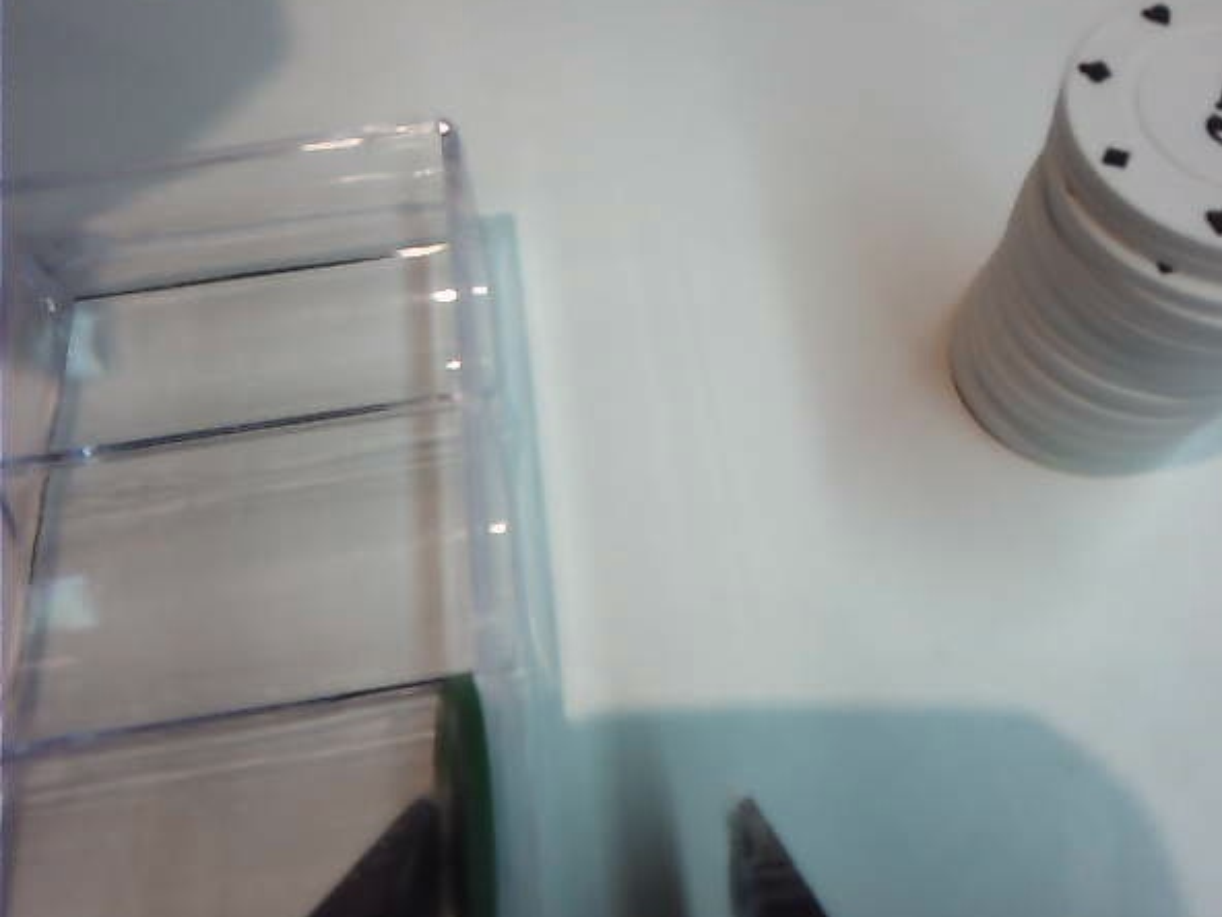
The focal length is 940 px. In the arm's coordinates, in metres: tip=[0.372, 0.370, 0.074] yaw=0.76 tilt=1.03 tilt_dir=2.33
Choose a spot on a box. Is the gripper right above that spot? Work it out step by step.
Box: pixel (248, 457)
Where the gripper would land: (602, 826)
Gap right in the picture ≈ -0.058 m
Gap up in the picture ≈ 0.052 m
Picture right, in the arm's axes = (cos(yaw), sin(yaw)) = (cos(0.76), sin(0.76)) = (0.725, 0.689)
Picture up, in the arm's axes = (-sin(yaw), cos(yaw)) = (-0.689, 0.725)
Move = gap right × picture right + gap up × picture up = -0.058 × (0.725, 0.689) + 0.052 × (-0.689, 0.725) = (-0.078, -0.002) m
New position = tip + move = (0.372, 0.370) + (-0.078, -0.002) = (0.294, 0.368) m
Length of the move = √((-0.078)² + (-0.002)²) = 0.078 m
Lined up (within 0.02 m)? 0.078 ≥ 0.02, so no
